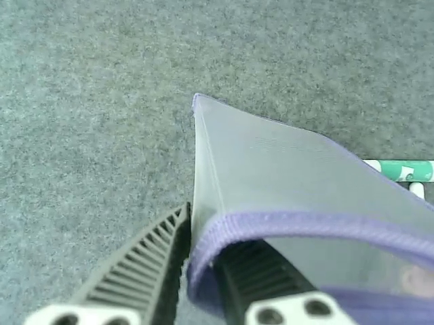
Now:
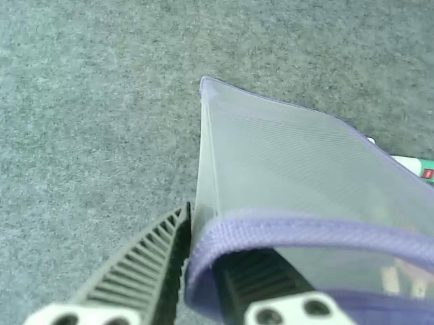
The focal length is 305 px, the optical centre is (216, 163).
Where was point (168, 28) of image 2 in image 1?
[128, 50]
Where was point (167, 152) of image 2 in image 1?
[138, 168]
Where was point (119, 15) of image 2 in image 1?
[79, 42]
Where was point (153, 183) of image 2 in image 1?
[126, 201]
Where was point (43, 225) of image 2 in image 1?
[20, 253]
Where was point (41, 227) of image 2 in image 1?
[18, 256]
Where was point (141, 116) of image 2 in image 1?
[109, 136]
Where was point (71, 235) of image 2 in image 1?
[49, 261]
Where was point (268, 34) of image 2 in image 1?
[224, 47]
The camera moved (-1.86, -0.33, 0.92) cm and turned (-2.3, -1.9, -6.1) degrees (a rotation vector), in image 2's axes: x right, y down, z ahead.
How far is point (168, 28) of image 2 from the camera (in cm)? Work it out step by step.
Same point in image 1: (128, 50)
Lens distortion: small
Without the rotation = (128, 50) rotated by (2.3, 1.9, 6.1) degrees = (151, 29)
Parallax in x = 151 - 168 = -17 px
Pixels from centre = 151 - 216 = -65 px
Depth = (focal length * move right - pixels from centre * move ahead) / parallax = (305 * (-1.86) - (-65) * 0.92) / (-17) = (-567.3 - (-59.8)) / (-17) = -507.5 / (-17) = 29.9 cm
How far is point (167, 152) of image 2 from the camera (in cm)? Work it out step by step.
Same point in image 1: (138, 168)
Lens distortion: small
Without the rotation = (138, 168) rotated by (2.3, 1.9, 6.1) degrees = (149, 148)
Parallax in x = 149 - 167 = -18 px
Pixels from centre = 149 - 216 = -67 px
Depth = (focal length * move right - pixels from centre * move ahead) / parallax = (305 * (-1.86) - (-67) * 0.92) / (-18) = (-567.3 - (-61.64)) / (-18) = -505.66 / (-18) = 28.1 cm
